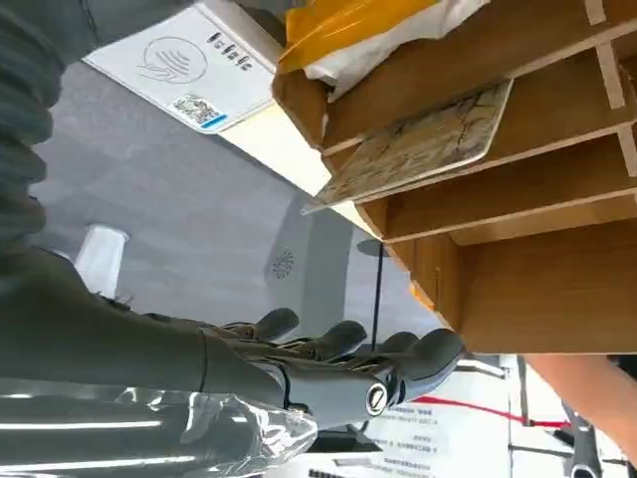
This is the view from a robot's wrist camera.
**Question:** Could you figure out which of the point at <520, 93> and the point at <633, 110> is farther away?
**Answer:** The point at <520, 93>

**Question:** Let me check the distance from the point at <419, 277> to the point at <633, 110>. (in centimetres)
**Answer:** 11.8 cm

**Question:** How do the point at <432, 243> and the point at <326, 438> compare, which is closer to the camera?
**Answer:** The point at <432, 243>

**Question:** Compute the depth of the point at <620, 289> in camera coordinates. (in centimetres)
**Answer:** 19.3 cm

